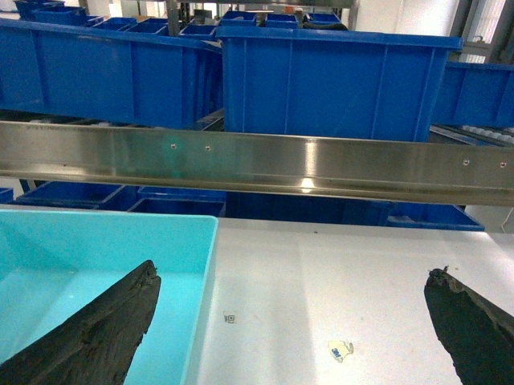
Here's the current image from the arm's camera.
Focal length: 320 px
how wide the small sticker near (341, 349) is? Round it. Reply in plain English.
The span of the small sticker near (341, 349) from edge to edge is 0.03 m.
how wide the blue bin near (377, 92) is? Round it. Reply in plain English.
The span of the blue bin near (377, 92) from edge to edge is 0.15 m.
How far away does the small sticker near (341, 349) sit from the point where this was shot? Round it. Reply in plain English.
From the viewpoint of this photo, the small sticker near (341, 349) is 0.38 m away.
